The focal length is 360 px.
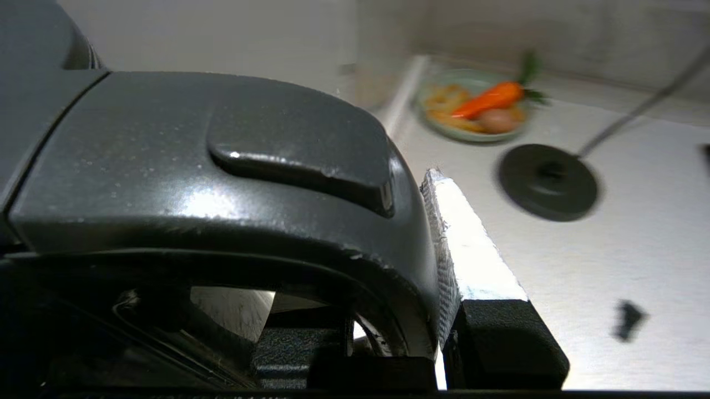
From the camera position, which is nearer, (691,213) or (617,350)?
(617,350)

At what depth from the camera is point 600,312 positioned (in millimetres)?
398

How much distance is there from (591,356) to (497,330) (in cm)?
38.5

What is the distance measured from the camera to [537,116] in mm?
645

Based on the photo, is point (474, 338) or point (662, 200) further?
point (662, 200)

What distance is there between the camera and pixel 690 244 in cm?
45.9

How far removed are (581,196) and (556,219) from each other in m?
0.05

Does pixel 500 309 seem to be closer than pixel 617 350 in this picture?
Yes

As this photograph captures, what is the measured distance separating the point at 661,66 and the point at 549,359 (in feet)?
2.36

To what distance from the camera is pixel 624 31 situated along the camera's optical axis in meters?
0.56

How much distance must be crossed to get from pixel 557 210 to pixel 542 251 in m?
0.07

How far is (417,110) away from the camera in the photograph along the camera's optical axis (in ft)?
2.11

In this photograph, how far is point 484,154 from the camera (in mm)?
576

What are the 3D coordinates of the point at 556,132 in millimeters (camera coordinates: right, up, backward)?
(340, 124, -617)

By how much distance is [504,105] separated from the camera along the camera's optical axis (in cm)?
59.6

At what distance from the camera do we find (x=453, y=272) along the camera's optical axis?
0.280 ft

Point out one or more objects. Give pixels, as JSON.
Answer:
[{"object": "electric kettle", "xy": [222, 182]}]

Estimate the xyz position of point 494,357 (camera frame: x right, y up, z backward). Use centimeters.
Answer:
(2.5, -2.9, -6.7)
